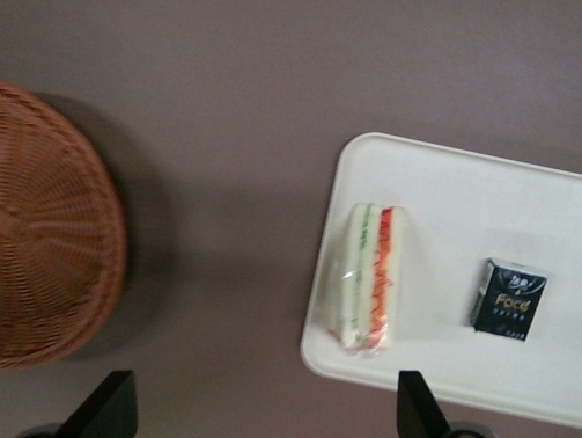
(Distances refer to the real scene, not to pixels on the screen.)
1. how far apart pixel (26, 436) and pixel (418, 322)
416 mm
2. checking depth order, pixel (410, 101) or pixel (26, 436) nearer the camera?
pixel (26, 436)
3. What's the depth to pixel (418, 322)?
469 mm
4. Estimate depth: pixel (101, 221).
468 mm
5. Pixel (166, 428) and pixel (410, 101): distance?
459 mm
